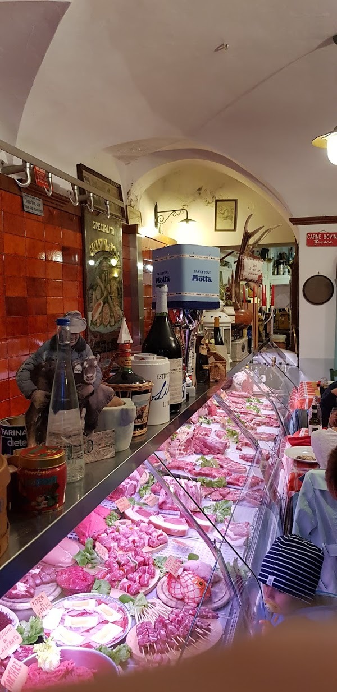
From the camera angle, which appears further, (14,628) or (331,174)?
(331,174)

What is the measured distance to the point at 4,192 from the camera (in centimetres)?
363

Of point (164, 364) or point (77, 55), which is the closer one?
point (164, 364)

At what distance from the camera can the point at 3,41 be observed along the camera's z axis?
3.16m

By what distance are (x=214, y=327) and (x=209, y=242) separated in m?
4.34

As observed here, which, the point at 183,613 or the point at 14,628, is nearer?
the point at 14,628

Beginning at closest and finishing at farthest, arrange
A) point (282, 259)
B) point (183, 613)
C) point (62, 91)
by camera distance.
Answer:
point (183, 613) < point (62, 91) < point (282, 259)

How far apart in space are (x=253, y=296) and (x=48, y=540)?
6207mm

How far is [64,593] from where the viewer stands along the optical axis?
162 cm

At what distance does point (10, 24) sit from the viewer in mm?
3031

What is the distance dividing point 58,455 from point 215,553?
45.0 inches

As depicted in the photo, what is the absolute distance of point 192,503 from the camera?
2082mm

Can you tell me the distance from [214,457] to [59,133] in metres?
3.39

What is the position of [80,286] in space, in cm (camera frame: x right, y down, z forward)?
(-95, -63, 482)

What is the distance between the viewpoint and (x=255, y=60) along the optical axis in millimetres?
4016

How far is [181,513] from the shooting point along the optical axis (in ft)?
7.00

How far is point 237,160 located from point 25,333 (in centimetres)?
359

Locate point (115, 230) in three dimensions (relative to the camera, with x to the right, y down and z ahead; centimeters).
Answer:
(-66, -143, 557)

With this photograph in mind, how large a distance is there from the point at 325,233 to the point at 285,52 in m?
2.59

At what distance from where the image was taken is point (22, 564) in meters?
0.90

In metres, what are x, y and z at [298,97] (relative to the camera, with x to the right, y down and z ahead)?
(1.34, -2.56, 4.63)

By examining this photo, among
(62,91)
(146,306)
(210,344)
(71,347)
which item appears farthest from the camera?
(146,306)

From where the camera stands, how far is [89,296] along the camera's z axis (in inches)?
194
